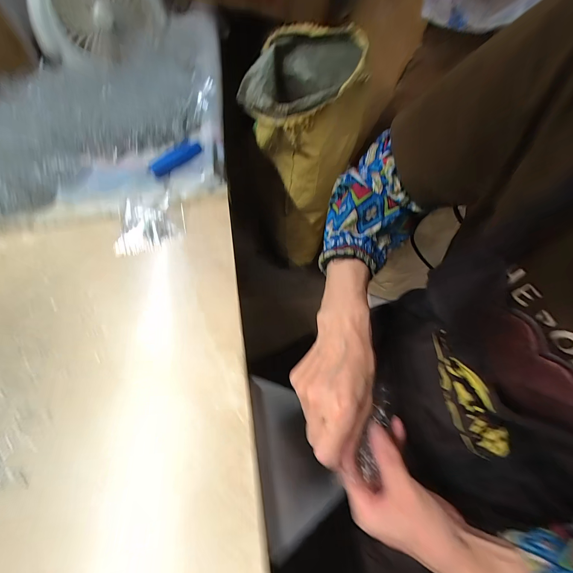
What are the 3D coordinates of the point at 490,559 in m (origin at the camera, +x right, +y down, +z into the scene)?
(0.162, 0.217, 0.224)

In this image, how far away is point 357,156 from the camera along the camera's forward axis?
36.16 inches

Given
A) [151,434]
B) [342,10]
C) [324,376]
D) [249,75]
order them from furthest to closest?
[342,10]
[249,75]
[151,434]
[324,376]

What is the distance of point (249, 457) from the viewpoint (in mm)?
260

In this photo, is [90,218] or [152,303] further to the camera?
[90,218]

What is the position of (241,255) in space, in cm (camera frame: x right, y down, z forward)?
(-17.6, -12.0, 111.2)

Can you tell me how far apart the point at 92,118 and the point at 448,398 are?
701 mm

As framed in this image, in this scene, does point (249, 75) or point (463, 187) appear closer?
point (463, 187)

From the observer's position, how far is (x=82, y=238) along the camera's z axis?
408mm

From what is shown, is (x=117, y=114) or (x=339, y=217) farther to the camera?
(x=117, y=114)

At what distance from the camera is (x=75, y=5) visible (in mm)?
569

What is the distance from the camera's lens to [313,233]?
3.402 feet

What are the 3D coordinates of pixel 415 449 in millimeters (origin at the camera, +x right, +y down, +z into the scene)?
(158, 200, 348)

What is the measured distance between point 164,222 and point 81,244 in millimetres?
119

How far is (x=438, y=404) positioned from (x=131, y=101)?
0.72m

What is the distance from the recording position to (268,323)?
4.265 ft

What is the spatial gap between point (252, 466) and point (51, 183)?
20.25 inches

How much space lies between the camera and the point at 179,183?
1.515ft

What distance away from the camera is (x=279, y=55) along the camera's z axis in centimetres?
74.2

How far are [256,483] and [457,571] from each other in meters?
0.17

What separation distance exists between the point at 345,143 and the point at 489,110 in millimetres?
609

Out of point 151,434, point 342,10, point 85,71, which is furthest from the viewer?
point 342,10

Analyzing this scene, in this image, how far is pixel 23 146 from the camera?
45.9cm
